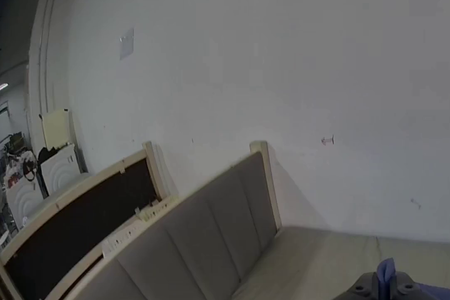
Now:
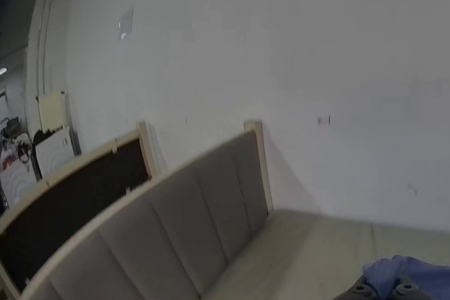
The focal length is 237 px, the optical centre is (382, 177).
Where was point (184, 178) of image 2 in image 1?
[196, 204]
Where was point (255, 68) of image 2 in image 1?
[258, 90]
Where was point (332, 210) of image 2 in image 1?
[338, 225]
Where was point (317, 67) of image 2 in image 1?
[318, 89]
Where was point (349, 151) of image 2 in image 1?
[353, 169]
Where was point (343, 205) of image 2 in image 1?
[349, 220]
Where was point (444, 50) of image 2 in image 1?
[442, 68]
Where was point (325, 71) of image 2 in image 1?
[326, 93]
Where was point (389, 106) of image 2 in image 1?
[390, 125]
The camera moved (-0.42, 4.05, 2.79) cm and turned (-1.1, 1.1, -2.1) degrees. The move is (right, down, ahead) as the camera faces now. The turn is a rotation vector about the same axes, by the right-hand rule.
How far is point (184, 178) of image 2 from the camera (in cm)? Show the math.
In image 1: (196, 204)
Lens distortion: too large to triangulate
Depth: about 46.6 cm
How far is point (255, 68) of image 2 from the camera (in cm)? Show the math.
In image 1: (258, 90)
Lens distortion: too large to triangulate
Depth: about 71.7 cm
